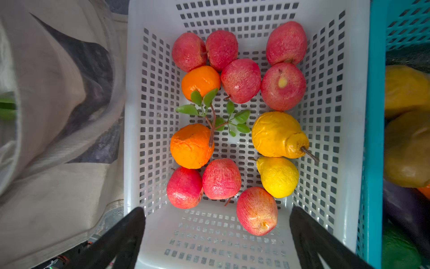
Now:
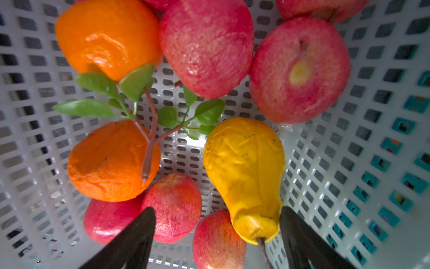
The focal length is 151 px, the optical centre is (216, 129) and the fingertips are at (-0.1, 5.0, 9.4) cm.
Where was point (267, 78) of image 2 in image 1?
[268, 85]
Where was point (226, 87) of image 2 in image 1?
[251, 92]
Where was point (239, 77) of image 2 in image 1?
[256, 87]
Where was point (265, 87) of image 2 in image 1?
[268, 89]
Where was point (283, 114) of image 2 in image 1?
[279, 100]
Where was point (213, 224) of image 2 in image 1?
[250, 190]
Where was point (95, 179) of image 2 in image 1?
[189, 142]
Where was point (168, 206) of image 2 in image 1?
[222, 167]
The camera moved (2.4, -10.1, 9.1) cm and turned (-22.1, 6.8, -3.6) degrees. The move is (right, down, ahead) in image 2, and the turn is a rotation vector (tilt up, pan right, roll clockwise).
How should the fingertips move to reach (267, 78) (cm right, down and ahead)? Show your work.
Match in image 1: (268, 85)
Lens distortion: small
Without the rotation = (268, 85) rotated by (22.1, -6.8, 3.6) degrees = (262, 17)
Disparity in y = 17 - 78 = -61 px
Pixels from centre = 17 - 129 = -112 px
Depth = (focal length · move down - pixels from centre · move ahead) / disparity = (151 · (-10.1) - (-112) · 9.1) / (-61) = (-1525.1 - (-1019.2)) / (-61) = -505.9 / (-61) = 8.3 cm
Right of the camera = (x - centre x) · depth / focal length = (267 - 216) · 8.3 / 151 = 2.8 cm
Down from the camera = (y - centre y) · depth / focal length = (78 - 129) · 8.3 / 151 = -2.8 cm
From the fingertips = (right, down, depth) - fingertips = (2.8, -2.8, 8.3) - (-0.1, 5.0, 9.4) = (2.9, -7.8, -1.1) cm
Between the fingers? no
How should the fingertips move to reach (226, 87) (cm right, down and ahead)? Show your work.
Match in image 1: (251, 92)
Lens distortion: small
Without the rotation = (251, 92) rotated by (22.1, -6.8, 3.6) degrees = (242, 24)
Disparity in y = 24 - 87 = -63 px
Pixels from centre = 24 - 129 = -105 px
Depth = (focal length · move down - pixels from centre · move ahead) / disparity = (151 · (-10.1) - (-105) · 9.1) / (-63) = (-1525.1 - (-955.5)) / (-63) = -569.6 / (-63) = 9.0 cm
Right of the camera = (x - centre x) · depth / focal length = (226 - 216) · 9.0 / 151 = 0.6 cm
Down from the camera = (y - centre y) · depth / focal length = (87 - 129) · 9.0 / 151 = -2.5 cm
From the fingertips = (right, down, depth) - fingertips = (0.6, -2.5, 9.0) - (-0.1, 5.0, 9.4) = (0.7, -7.5, -0.4) cm
Between the fingers? no
